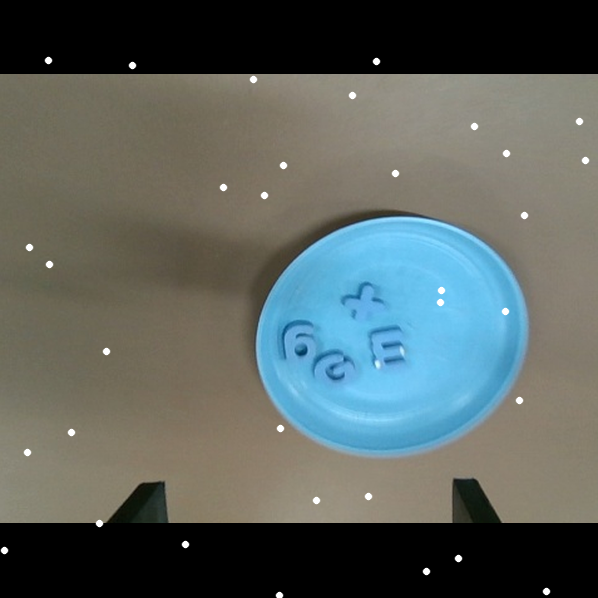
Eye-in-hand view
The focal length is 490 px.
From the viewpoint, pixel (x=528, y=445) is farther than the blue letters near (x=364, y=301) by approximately 65 millimeters.
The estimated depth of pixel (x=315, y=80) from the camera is 301 millimeters.
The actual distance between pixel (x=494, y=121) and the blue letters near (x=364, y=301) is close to 147 millimeters.
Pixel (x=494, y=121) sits 306 millimeters from the camera.
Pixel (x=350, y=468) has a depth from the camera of 425 millimeters.
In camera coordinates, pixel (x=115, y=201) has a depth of 335 millimeters.
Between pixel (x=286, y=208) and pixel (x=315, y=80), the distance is 82 millimeters.
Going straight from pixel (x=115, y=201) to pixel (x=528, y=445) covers 387 millimeters.
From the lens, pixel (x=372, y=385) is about 382 millimeters away.
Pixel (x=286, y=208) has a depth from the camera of 333 millimeters.
